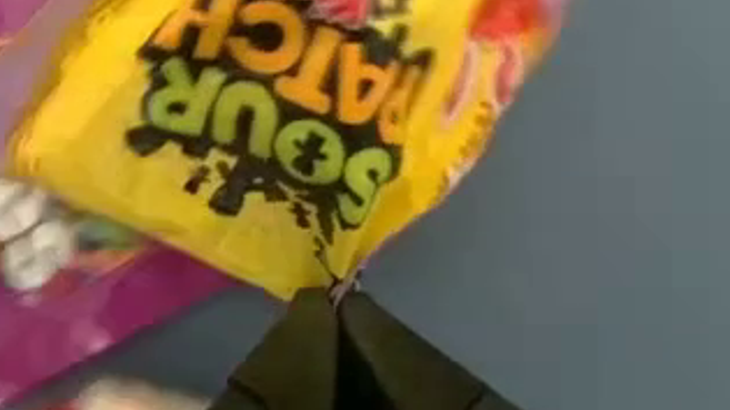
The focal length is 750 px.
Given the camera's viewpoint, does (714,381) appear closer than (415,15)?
No

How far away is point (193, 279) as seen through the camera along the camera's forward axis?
4.56 inches

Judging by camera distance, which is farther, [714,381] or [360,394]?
[714,381]

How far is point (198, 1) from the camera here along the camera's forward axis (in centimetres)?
9.0

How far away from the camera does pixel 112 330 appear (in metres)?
0.114

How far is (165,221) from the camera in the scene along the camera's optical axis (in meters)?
0.098

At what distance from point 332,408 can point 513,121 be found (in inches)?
2.65

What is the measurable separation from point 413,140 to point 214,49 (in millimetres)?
27

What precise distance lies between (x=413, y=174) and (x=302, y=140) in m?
0.015

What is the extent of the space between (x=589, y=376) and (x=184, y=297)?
0.067 metres

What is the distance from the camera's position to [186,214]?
0.098 meters

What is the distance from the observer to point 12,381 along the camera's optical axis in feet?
0.370

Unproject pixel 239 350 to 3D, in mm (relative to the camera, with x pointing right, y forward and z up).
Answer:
(-20, 120, -23)

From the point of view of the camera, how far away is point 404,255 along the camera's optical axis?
12.3 cm

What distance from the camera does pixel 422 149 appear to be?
0.097m

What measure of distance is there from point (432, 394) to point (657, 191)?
2.75 inches

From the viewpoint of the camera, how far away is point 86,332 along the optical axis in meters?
0.114

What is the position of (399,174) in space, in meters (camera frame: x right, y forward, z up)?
(0.004, 0.097, 0.004)

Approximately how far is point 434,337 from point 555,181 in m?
0.032

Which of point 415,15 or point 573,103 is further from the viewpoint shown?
point 573,103

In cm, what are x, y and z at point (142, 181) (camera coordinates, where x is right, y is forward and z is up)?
(-2.9, 9.6, 0.3)
